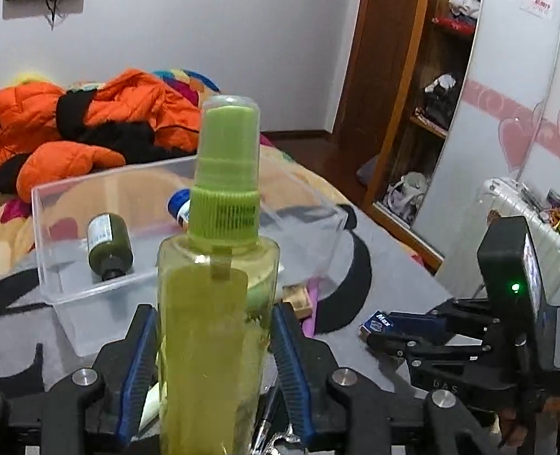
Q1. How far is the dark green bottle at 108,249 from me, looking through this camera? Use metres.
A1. 0.264 m

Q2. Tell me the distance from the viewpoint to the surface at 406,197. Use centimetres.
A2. 163.6 cm

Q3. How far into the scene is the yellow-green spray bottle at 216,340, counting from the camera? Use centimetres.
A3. 10.0 cm

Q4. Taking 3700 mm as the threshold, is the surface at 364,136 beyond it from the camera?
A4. nope

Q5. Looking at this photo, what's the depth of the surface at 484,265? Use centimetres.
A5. 17.3 cm

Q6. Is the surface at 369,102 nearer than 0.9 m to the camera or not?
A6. nope

